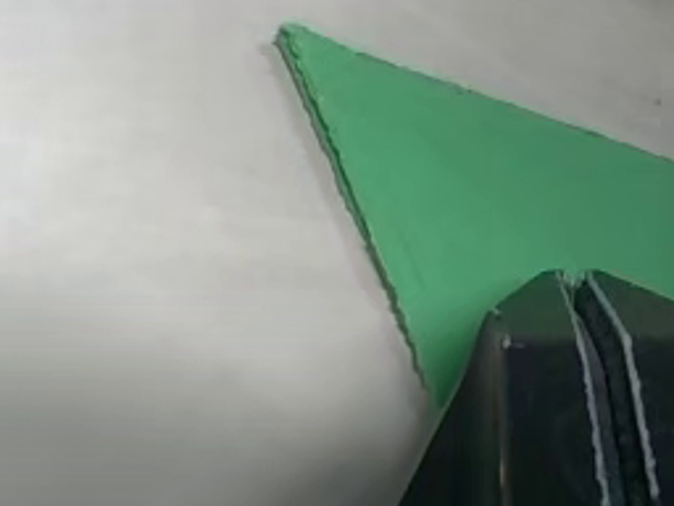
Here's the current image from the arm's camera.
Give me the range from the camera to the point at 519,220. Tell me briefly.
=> I'd say 0.102 m.
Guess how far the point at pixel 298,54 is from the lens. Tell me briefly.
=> I'd estimate 0.120 m.
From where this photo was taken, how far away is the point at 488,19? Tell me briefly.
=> Maybe 0.123 m.
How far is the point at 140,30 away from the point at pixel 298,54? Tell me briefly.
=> ~0.019 m
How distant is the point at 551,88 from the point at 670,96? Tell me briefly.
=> It comes to 0.014 m.
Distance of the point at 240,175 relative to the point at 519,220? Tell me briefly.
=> Looks like 0.030 m.
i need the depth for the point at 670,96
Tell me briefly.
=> It's 0.116 m away.
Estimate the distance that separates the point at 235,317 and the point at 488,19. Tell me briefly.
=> Around 0.048 m.
